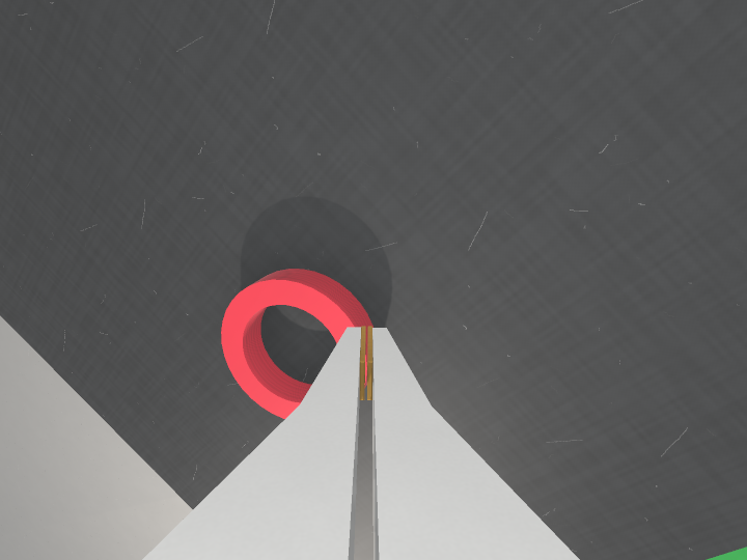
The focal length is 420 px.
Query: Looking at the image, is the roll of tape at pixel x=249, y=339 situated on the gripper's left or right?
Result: Left
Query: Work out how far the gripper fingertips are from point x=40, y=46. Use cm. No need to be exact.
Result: Approx. 34 centimeters
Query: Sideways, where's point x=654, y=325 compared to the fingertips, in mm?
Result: Right: 161 millimeters
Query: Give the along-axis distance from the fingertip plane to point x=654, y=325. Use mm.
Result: Approx. 83 millimeters
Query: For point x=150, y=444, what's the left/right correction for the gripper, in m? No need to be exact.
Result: Left: 0.21 meters
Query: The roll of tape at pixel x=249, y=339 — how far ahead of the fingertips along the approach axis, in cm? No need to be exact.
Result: Approx. 15 centimeters
